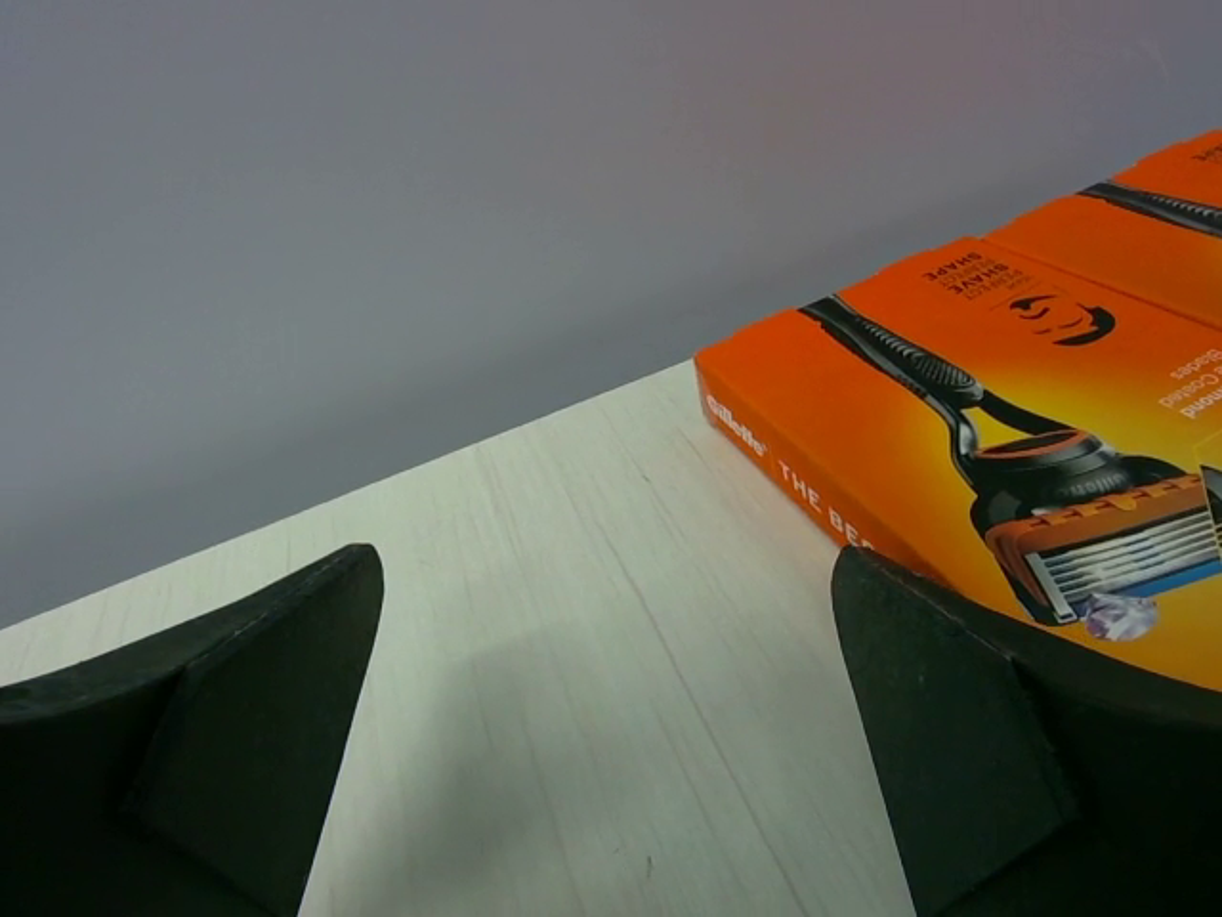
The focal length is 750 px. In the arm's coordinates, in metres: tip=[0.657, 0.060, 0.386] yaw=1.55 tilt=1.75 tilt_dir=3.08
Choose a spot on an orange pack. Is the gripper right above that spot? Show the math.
Orange pack: pixel (982, 415)
Where the gripper would land: (626, 643)
Offset right in the picture ≈ 0.084 m
Offset up in the picture ≈ 0.027 m
Picture right, in the arm's axes = (cos(yaw), sin(yaw)) = (cos(1.55), sin(1.55)) = (0.021, 1.000)
Picture up, in the arm's axes = (-sin(yaw), cos(yaw)) = (-1.000, 0.021)
Move = offset right * picture right + offset up * picture up = 0.084 * (0.021, 1.000) + 0.027 * (-1.000, 0.021) = (-0.025, 0.085) m
Goal = tip + move = (0.657, 0.060) + (-0.025, 0.085) = (0.632, 0.145) m
Length of the move = sqrt((-0.025)^2 + 0.085^2) = 0.089 m
Lined up (within 0.02 m)? 0.089 >= 0.02, so no
